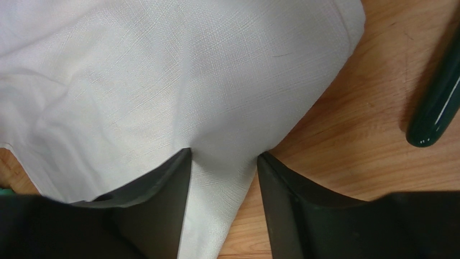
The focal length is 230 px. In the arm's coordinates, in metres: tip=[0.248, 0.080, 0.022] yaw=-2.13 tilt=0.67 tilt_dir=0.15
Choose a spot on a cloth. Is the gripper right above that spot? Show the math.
Cloth: at (139, 79)
Where the gripper would land: (228, 153)
Offset right in the image: about -0.079 m
Offset up in the image: about 0.041 m
Image right, in the arm's axes = (cos(yaw), sin(yaw)) = (cos(-2.13), sin(-2.13)) = (-0.531, -0.848)
Image up, in the arm's axes = (-sin(yaw), cos(yaw)) = (0.848, -0.531)
Move = offset right * image right + offset up * image up = -0.079 * (-0.531, -0.848) + 0.041 * (0.848, -0.531) = (0.077, 0.045) m
Goal = tip + move = (0.248, 0.080) + (0.077, 0.045) = (0.325, 0.125) m
Distance to move = sqrt(0.077^2 + 0.045^2) = 0.089 m
Lined up (within 0.02 m)? 0.089 >= 0.02, so no
